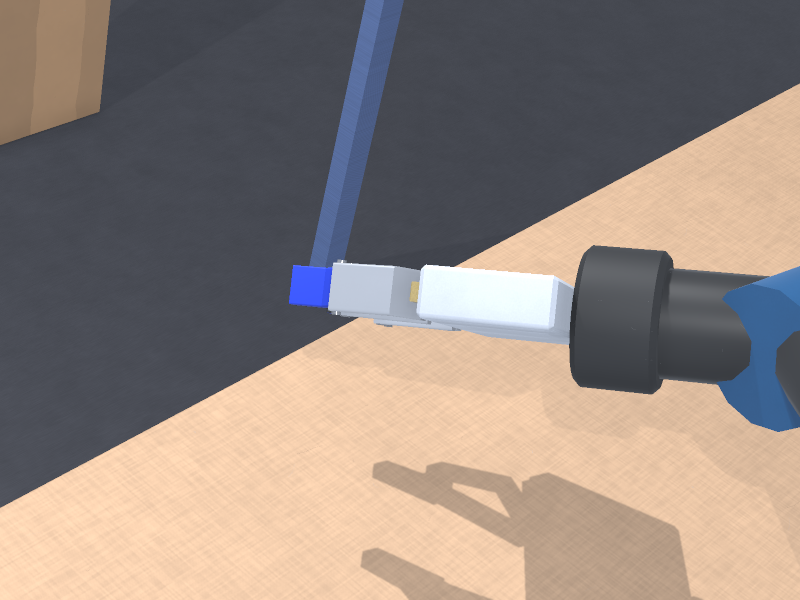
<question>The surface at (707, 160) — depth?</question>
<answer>116.0 centimetres.</answer>
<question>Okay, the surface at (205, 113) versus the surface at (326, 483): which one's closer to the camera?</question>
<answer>The surface at (326, 483).</answer>
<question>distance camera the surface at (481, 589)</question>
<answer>76.4 centimetres.</answer>
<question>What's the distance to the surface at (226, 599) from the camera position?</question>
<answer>72.5 centimetres.</answer>
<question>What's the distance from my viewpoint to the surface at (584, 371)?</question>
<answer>71.2 centimetres.</answer>
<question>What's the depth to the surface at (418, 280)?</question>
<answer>71.1 centimetres.</answer>
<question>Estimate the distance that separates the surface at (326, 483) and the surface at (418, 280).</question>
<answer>14.6 centimetres.</answer>
